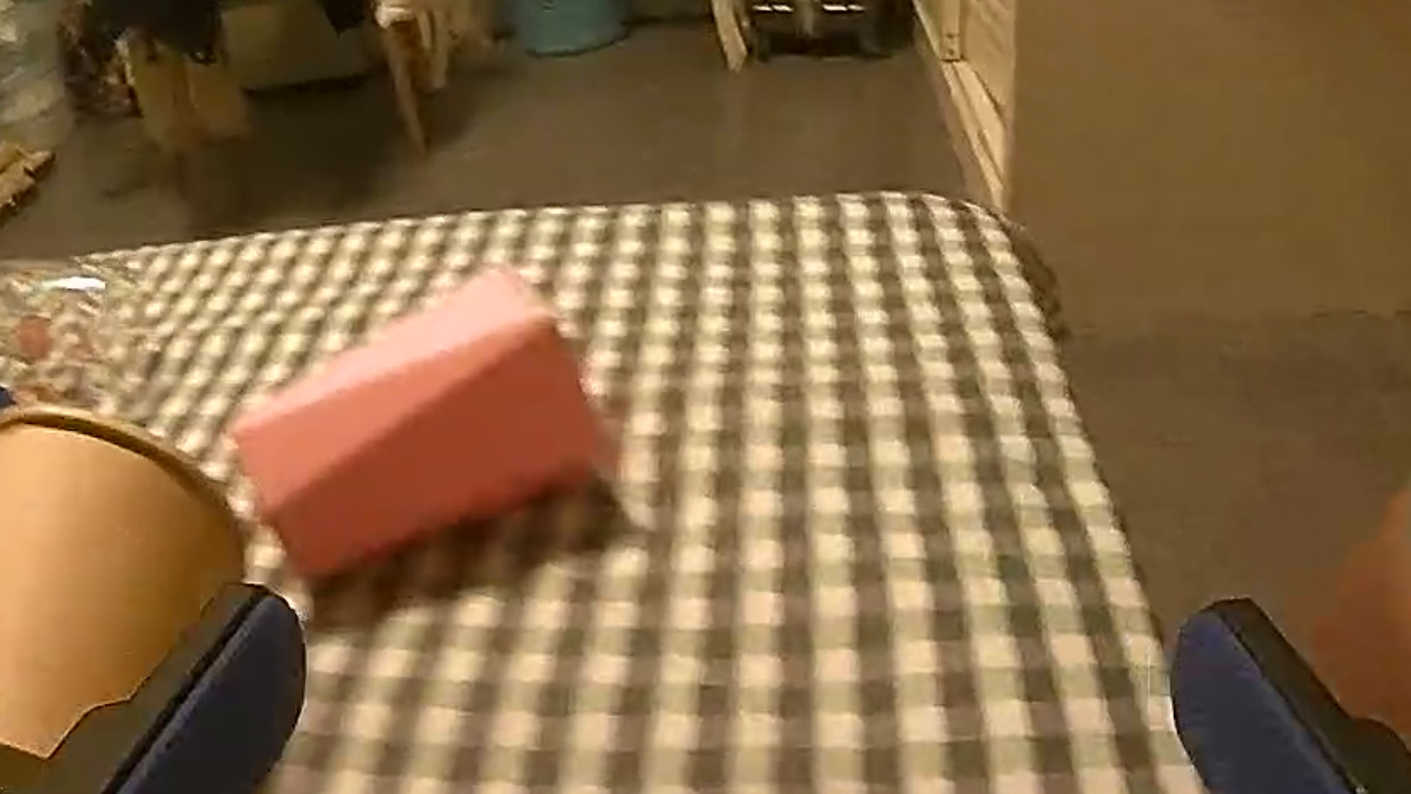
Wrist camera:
<question>Imagine someone sliding the pink block seen at [455, 416] over to the brown cup. Right or left, in the image?</question>
<answer>left</answer>
<question>In the image, to move the pink block seen at [455, 416] to the brown cup, is the direction down or up?</question>
<answer>down</answer>
<question>Is the pink block seen at [455, 416] less than 3 cm wide from edge to edge?</question>
<answer>no</answer>
